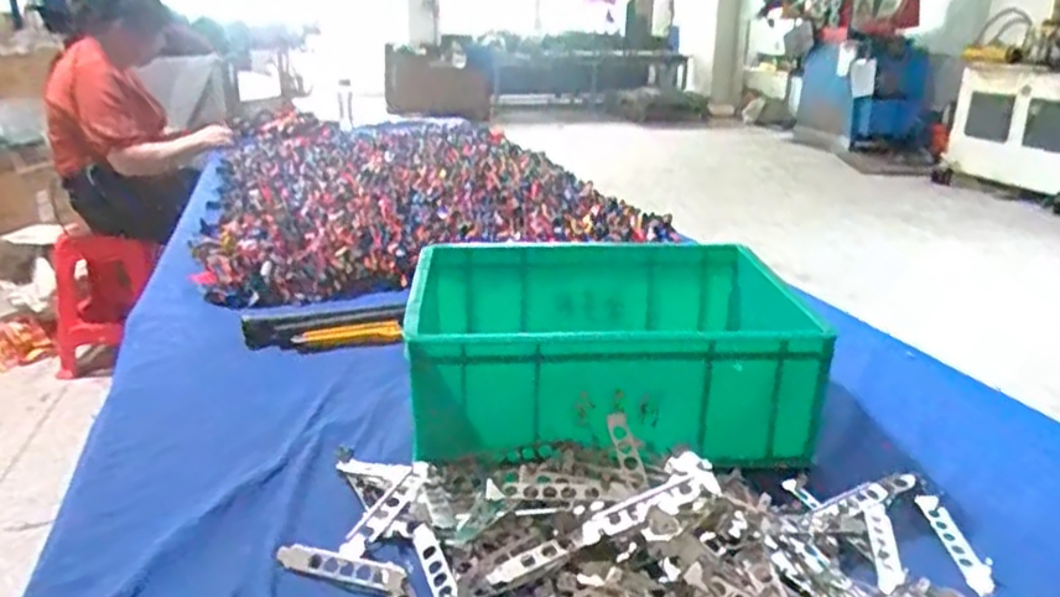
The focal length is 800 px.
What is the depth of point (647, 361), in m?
0.824
